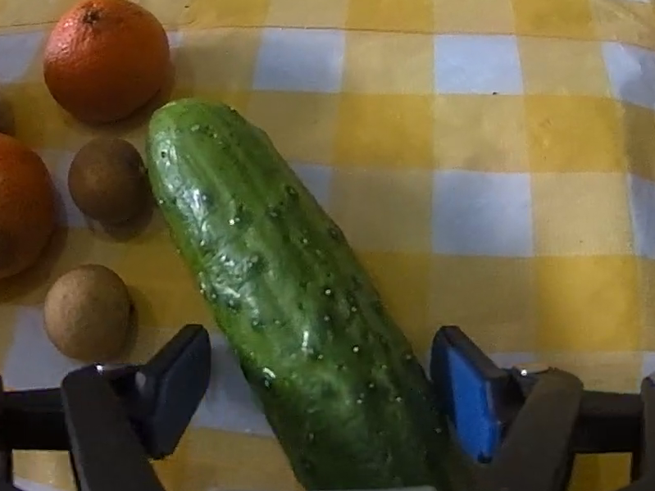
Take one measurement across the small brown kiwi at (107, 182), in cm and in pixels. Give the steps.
True span ≈ 2.7 cm
Opposite edges: (96, 137), (118, 224)
Apparent span = √((118 - 96)² + (224 - 137)²) = 90 px
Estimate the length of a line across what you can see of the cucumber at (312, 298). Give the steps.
True span ≈ 3.6 cm
Opposite edges: (230, 342), (364, 271)
Apparent span = √((364 - 230)² + (342 - 271)²) = 152 px
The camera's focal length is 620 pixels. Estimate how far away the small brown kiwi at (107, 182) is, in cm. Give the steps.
Distance = focal length · true span / apparent span = 620 · 2.7 / 90 = 18.6 cm
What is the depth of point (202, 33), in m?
0.225
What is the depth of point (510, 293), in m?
0.169
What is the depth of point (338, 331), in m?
0.129
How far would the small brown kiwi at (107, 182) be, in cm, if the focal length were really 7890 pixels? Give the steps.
Distance = focal length · true span / apparent span = 7890 · 2.7 / 90 = 236.7 cm
